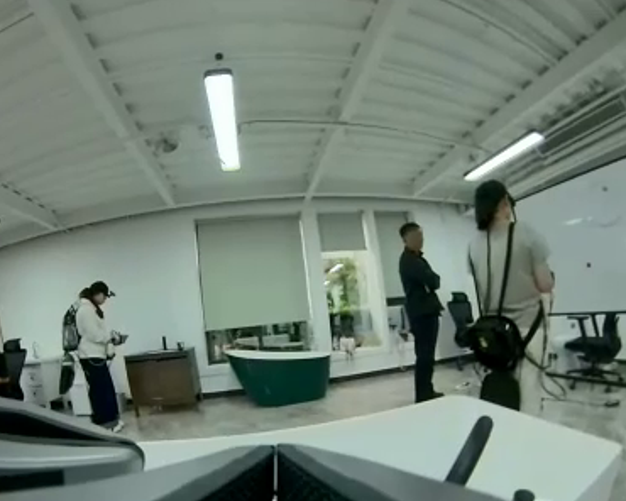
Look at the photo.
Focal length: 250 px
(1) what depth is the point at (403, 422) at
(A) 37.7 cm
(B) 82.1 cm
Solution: B
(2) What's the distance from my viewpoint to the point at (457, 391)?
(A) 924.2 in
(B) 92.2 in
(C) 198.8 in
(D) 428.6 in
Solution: B
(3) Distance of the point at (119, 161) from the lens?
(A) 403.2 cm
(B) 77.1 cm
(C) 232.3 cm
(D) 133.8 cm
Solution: C
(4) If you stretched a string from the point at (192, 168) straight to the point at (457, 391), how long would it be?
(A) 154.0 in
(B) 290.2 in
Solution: A
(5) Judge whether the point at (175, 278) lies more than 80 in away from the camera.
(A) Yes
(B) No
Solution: A
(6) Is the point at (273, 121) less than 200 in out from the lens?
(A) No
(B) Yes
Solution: B
